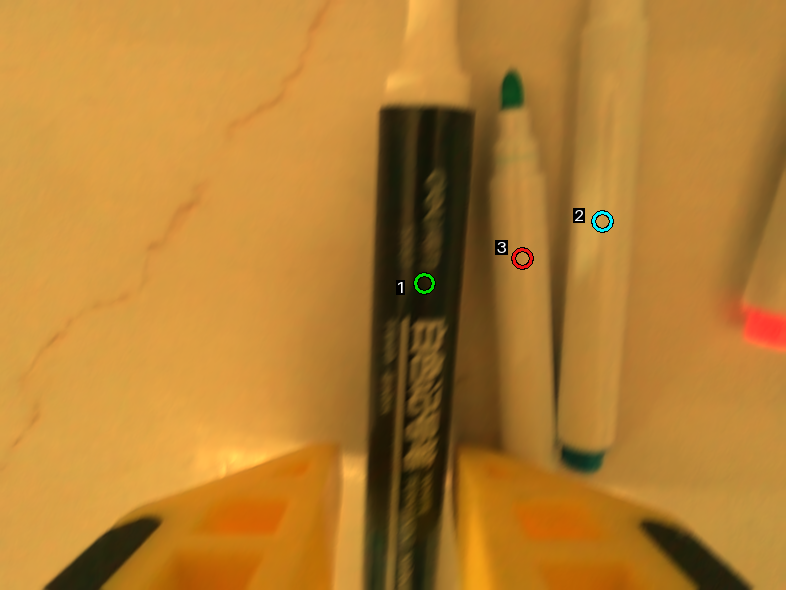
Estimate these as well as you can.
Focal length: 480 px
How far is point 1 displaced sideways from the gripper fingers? 0.4 cm right
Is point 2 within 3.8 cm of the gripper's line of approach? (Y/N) N
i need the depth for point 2 7.5 cm
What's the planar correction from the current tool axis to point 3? 2.0 cm right, 4.2 cm up
